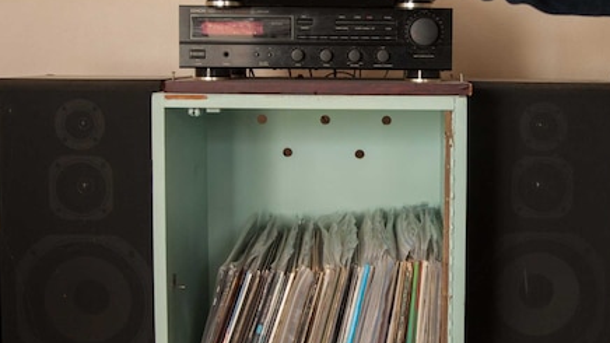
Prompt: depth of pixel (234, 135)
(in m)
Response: 1.533 meters

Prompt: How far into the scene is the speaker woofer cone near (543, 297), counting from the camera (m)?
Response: 1.301 meters

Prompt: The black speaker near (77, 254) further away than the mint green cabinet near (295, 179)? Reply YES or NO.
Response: NO

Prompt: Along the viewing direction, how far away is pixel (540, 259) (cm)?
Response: 129.9 centimeters

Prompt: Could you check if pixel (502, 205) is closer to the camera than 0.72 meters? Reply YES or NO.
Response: NO

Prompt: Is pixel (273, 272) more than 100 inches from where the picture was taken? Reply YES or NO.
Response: NO

